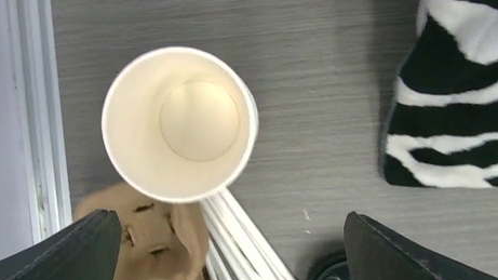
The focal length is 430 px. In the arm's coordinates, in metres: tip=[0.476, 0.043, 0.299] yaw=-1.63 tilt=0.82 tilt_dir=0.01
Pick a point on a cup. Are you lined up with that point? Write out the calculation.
Cup: pixel (180, 116)
Going straight down, the gripper lands at: (253, 168)
Offset right in the image ≈ -0.053 m
Offset up in the image ≈ 0.046 m
Image right, in the arm's axes = (cos(yaw), sin(yaw)) = (cos(-1.63), sin(-1.63)) = (-0.059, -0.998)
Image up, in the arm's axes = (-sin(yaw), cos(yaw)) = (0.998, -0.059)
Move = offset right × image right + offset up × image up = -0.053 × (-0.059, -0.998) + 0.046 × (0.998, -0.059) = (0.049, 0.050) m
Target = tip + move = (0.476, 0.043) + (0.049, 0.050) = (0.525, 0.093) m
Distance to move = √(0.049² + 0.050²) = 0.070 m
Lined up (within 0.02 m)? 0.070 ≥ 0.02, so no
